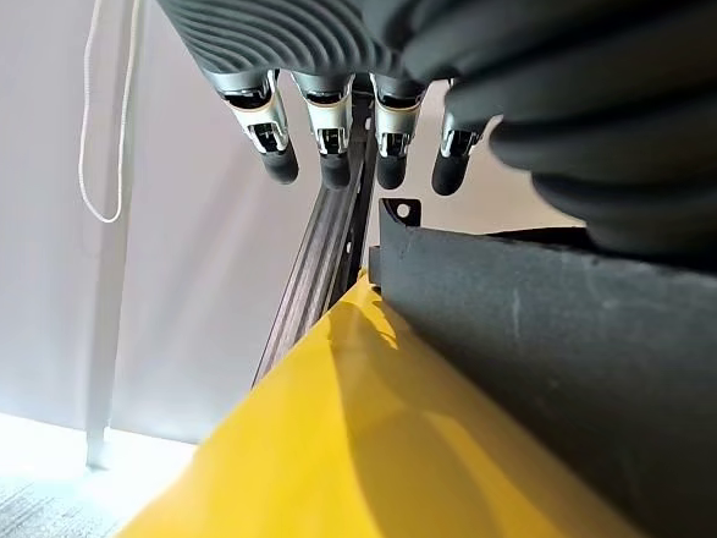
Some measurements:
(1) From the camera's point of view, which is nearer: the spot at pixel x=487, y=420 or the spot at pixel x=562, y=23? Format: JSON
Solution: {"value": "spot at pixel x=562, y=23"}
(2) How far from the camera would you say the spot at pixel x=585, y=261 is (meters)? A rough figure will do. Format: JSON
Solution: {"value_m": 0.06}
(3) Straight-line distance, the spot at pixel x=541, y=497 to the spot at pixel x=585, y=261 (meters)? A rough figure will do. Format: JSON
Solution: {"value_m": 0.04}
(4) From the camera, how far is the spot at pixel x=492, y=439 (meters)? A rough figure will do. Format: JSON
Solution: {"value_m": 0.07}
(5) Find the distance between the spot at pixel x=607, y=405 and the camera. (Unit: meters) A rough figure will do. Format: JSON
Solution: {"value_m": 0.06}
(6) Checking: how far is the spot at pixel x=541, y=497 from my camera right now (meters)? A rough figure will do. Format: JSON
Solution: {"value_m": 0.06}
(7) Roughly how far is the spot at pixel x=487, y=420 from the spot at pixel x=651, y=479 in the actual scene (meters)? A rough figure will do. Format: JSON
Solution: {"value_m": 0.03}
